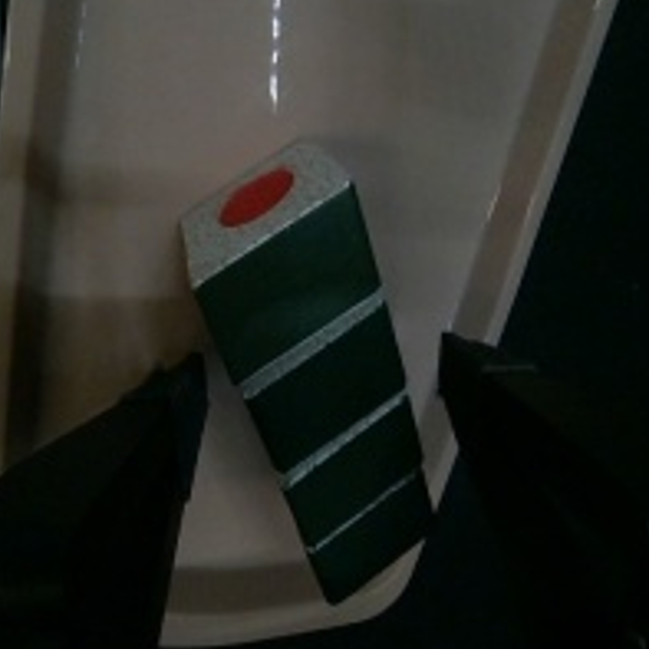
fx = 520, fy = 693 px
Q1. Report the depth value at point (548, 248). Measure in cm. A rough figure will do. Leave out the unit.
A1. 18

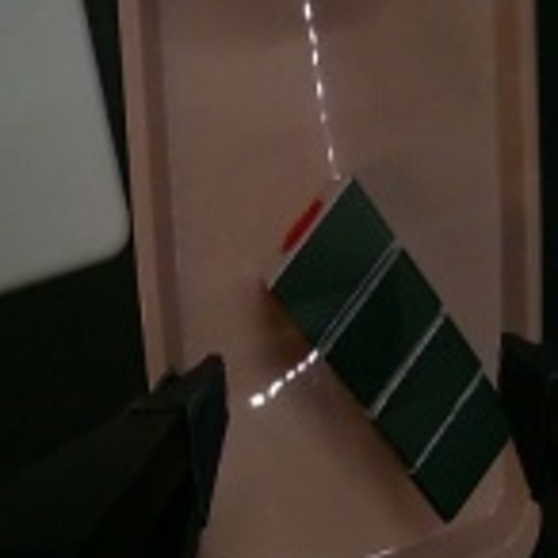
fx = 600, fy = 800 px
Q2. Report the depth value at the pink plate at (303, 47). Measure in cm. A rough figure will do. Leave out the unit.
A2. 22

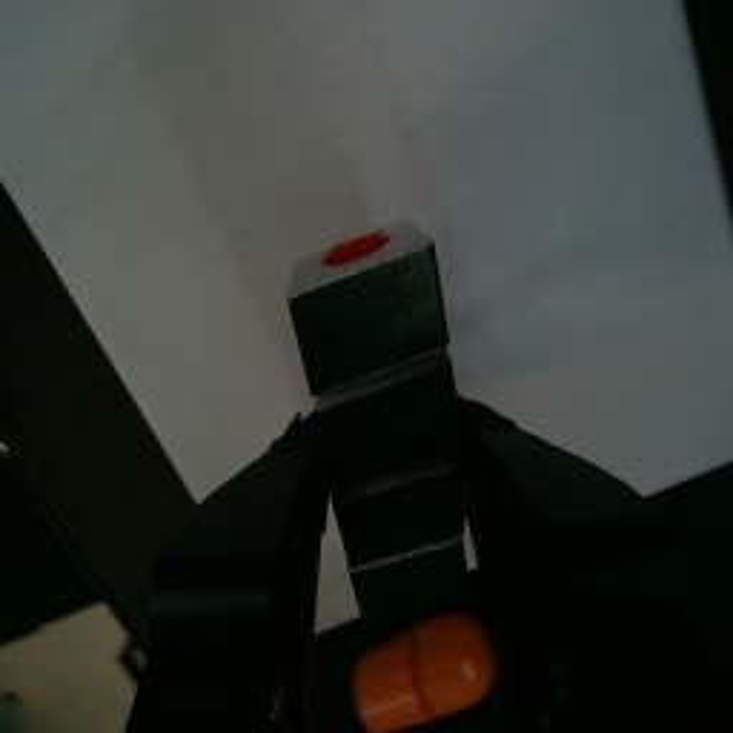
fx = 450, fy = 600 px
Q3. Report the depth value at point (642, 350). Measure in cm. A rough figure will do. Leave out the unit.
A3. 20

